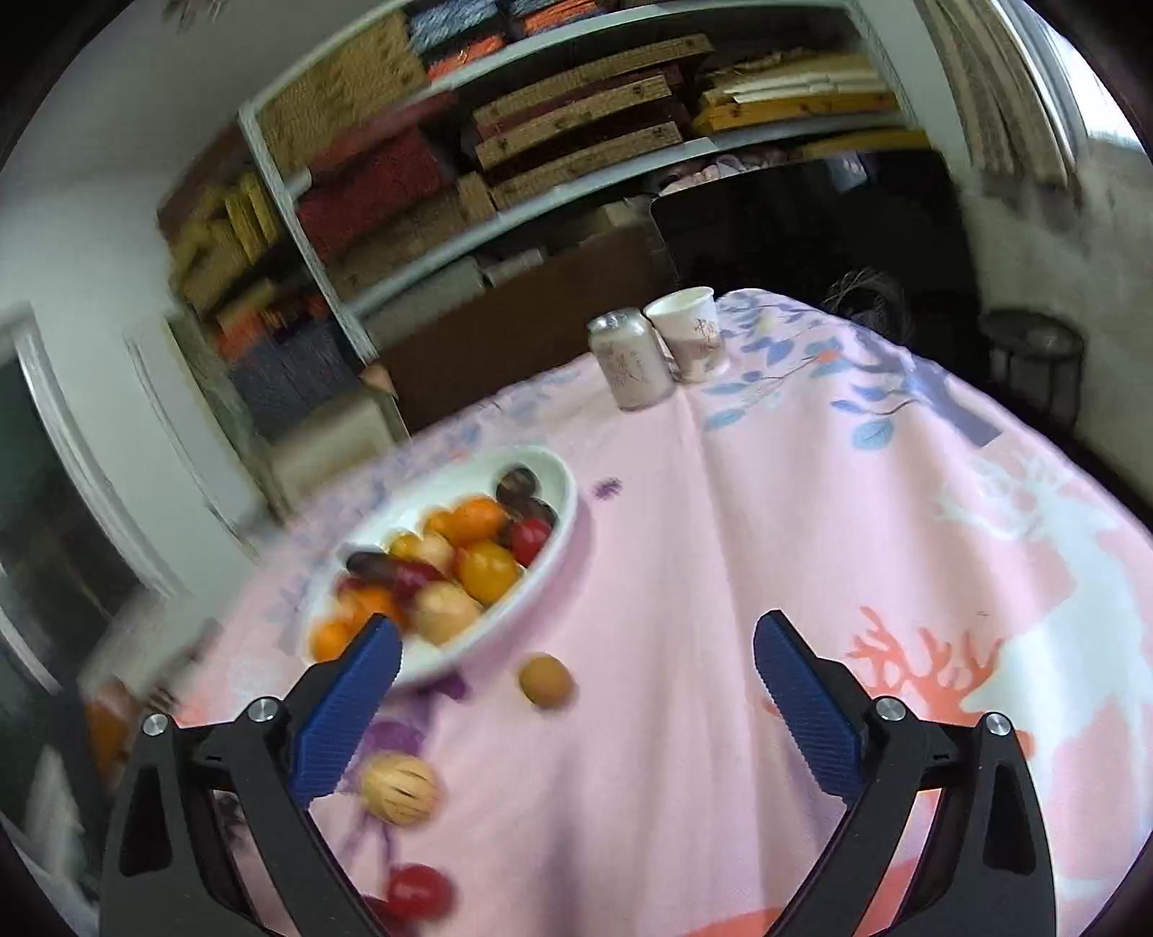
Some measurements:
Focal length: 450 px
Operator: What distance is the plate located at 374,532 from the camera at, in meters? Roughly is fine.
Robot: That's 0.40 meters.
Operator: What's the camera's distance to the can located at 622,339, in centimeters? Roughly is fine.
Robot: Maybe 40 centimeters.
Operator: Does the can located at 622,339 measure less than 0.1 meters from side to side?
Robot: Yep
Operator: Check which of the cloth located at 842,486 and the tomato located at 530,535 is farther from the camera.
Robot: Probably the tomato.
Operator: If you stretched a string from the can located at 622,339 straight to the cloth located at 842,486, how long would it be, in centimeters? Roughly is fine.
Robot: Estimated: 25 centimeters.
